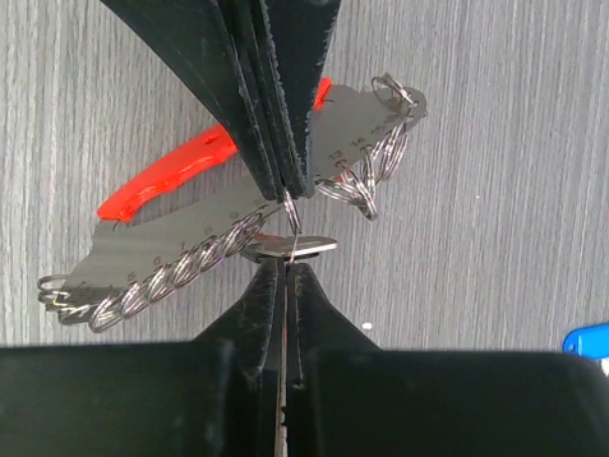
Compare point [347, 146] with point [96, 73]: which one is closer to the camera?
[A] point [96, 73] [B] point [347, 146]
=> B
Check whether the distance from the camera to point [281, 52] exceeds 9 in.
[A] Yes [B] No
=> B
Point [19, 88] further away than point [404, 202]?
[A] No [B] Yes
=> A
